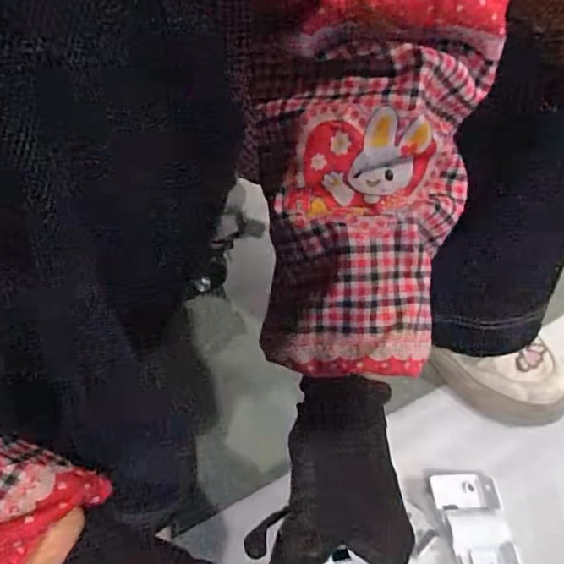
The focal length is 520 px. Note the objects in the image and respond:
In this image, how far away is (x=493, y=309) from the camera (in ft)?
1.589

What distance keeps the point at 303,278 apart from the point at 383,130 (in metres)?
0.083

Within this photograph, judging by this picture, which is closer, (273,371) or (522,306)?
(522,306)

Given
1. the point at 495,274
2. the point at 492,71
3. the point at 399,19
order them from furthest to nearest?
the point at 495,274, the point at 492,71, the point at 399,19

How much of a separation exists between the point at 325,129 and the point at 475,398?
14.22 inches

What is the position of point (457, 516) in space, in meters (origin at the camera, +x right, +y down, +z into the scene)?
(0.147, 0.196, 0.432)

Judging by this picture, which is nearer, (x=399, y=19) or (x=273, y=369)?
(x=399, y=19)

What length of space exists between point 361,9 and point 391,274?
0.405 ft

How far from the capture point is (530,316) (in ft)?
1.503

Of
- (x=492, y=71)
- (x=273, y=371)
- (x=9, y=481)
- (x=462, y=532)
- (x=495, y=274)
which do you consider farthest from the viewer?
(x=273, y=371)

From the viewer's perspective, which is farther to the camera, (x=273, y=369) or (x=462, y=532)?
(x=273, y=369)

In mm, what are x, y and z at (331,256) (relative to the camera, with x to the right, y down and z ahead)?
(25, -12, 258)

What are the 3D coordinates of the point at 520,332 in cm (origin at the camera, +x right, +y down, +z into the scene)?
(21.1, 4.5, 46.3)

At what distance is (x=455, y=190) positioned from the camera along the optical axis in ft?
0.954

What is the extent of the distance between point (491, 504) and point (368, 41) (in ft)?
1.225

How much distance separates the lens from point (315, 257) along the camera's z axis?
0.266 metres

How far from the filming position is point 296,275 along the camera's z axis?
0.924 ft

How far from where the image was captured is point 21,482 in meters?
0.224

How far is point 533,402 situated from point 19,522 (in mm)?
429

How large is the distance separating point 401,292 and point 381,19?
0.129m

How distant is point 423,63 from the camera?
25.1 cm

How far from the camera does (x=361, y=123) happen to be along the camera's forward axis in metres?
0.257

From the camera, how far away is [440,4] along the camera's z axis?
23.9 cm
